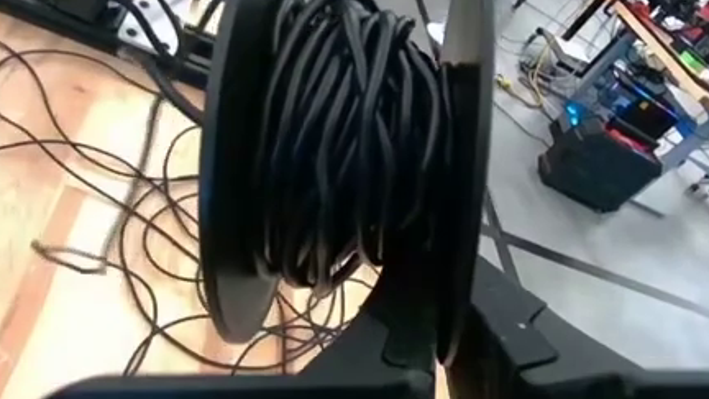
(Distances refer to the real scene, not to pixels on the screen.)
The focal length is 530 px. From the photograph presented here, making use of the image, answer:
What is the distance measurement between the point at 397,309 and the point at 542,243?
231.3 centimetres

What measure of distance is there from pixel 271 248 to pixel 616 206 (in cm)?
297.8

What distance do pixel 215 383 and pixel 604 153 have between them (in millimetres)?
2767

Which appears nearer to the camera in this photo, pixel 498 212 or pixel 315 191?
pixel 315 191

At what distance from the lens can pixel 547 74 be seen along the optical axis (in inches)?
140.81

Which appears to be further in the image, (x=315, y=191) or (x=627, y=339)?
(x=627, y=339)

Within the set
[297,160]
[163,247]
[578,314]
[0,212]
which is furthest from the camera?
[578,314]

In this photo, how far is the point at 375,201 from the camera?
9.3 centimetres

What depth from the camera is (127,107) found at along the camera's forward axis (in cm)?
45.2

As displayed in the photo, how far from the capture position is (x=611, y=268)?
7.891 feet

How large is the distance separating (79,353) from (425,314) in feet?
0.989

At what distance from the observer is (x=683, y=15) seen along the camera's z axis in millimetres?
3125

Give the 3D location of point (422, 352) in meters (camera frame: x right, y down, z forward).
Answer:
(0.008, 0.018, 0.063)

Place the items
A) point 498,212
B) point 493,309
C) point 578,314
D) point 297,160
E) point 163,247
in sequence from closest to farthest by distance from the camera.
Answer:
point 493,309 < point 297,160 < point 163,247 < point 578,314 < point 498,212

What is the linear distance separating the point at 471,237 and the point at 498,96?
10.486 feet

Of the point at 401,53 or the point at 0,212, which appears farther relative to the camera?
the point at 0,212

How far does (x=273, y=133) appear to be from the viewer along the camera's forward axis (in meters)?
0.095

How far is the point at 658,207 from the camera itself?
3.207 metres

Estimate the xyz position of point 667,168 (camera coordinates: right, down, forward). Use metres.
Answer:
(1.748, -0.174, 2.846)

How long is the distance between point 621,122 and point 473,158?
9.734 ft

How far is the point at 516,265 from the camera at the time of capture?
6.668 feet

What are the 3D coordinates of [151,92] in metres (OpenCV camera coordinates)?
(-0.181, -0.096, 0.477)

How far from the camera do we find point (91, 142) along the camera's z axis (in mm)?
411
